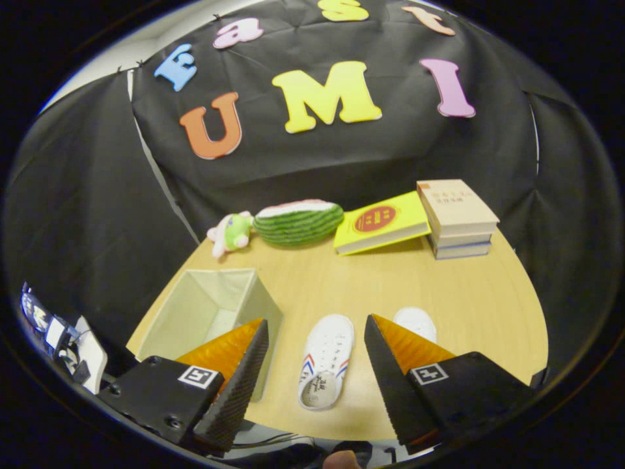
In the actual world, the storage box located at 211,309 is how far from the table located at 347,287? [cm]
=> 35.9 cm
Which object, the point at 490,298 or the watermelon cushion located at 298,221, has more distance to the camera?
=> the watermelon cushion located at 298,221
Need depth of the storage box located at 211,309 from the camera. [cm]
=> 47.5 cm
